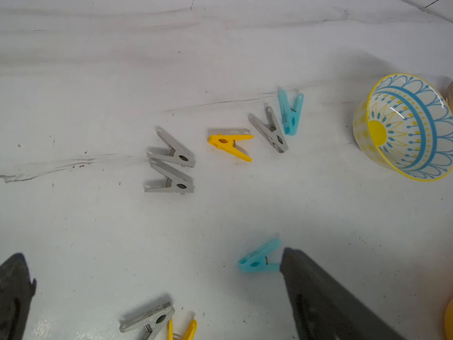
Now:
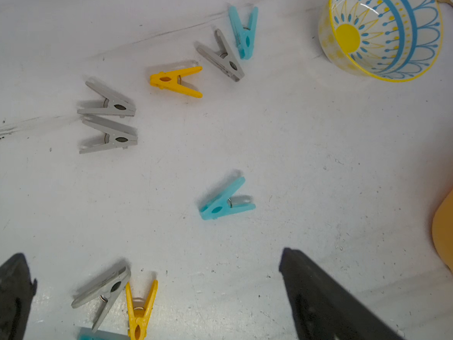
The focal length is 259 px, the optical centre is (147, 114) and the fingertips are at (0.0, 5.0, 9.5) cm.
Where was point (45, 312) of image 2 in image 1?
[93, 331]
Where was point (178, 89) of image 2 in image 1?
[231, 151]
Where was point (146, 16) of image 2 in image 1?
[211, 85]
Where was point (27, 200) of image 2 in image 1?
[94, 224]
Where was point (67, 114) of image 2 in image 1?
[137, 155]
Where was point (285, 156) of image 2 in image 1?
[316, 226]
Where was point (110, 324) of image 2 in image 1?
out of view
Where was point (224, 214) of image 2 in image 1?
[260, 270]
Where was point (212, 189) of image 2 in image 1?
[250, 244]
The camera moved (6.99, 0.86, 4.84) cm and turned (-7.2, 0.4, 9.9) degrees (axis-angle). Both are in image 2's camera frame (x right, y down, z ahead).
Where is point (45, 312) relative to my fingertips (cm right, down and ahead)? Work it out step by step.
Same point in image 1: (93, 331)
Lens distortion: small
Without the rotation = (93, 331) rotated by (7.2, -0.4, -9.9) degrees = (128, 286)
Shift in x = 128 - 45 = 83 px
Pixels from centre = 128 - 147 = -19 px
Depth = (focal length * move right - pixels from centre * move ahead) / shift = (259 * 6.99 - (-19) * 4.84) / 83 = (1810.41 - (-91.96)) / 83 = 1902.37 / 83 = 22.9 cm
Right of the camera ≈ -9.1 cm
Down from the camera ≈ 16.4 cm
From the fingertips = (right, down, depth) - fingertips = (-9.1, 16.4, 22.9) - (0.0, 5.0, 9.5) = (-9.1, 11.4, 13.4) cm
Between the fingers? no
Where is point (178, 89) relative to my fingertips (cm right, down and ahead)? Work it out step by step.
Same point in image 1: (231, 151)
Lens distortion: small
Without the rotation = (231, 151) rotated by (7.2, -0.4, -9.9) degrees = (231, 104)
Shift in x = 231 - 178 = 53 px
Pixels from centre = 231 - 147 = 84 px
Depth = (focal length * move right - pixels from centre * move ahead) / shift = (259 * 6.99 - 84 * 4.84) / 53 = (1810.41 - 406.56) / 53 = 1403.85 / 53 = 26.5 cm
Right of the camera ≈ 3.2 cm
Down from the camera ≈ -2.4 cm
From the fingertips = (right, down, depth) - fingertips = (3.2, -2.4, 26.5) - (0.0, 5.0, 9.5) = (3.2, -7.4, 17.0) cm
Between the fingers? no
